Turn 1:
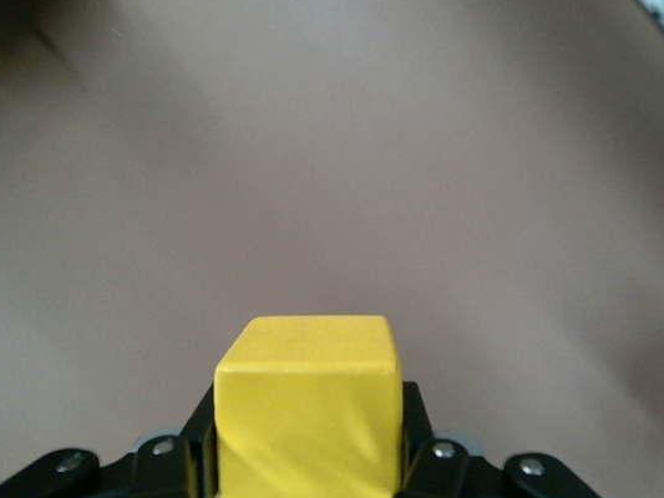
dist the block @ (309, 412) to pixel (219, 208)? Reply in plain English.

Estimated: 0.443 m.

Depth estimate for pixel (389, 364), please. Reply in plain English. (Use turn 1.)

Roughly 0.133 m from the viewpoint.

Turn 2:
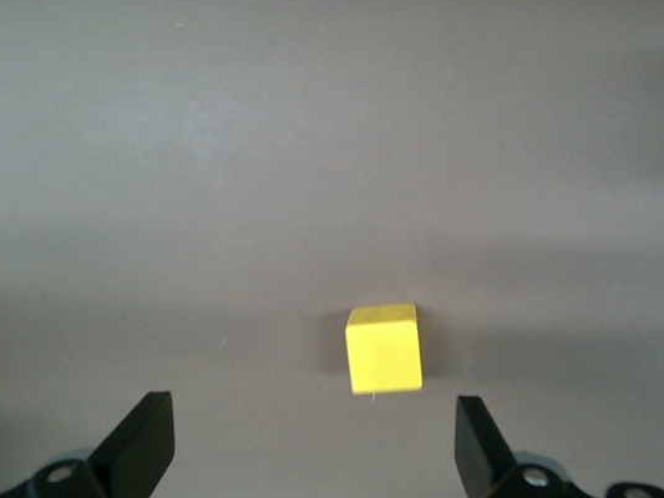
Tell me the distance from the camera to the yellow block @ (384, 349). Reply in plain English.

Looks like 0.336 m.

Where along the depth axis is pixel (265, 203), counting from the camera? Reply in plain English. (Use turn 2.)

About 0.383 m.

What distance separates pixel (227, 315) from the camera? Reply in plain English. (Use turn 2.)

Somewhere near 0.402 m.

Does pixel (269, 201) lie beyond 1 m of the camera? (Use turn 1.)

no

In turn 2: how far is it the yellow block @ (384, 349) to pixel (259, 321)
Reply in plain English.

approx 0.114 m

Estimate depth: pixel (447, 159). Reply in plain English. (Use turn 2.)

Depth: 0.358 m.

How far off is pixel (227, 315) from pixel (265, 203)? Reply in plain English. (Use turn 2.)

~0.099 m

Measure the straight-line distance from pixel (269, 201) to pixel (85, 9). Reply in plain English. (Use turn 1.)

My estimate is 0.295 m.

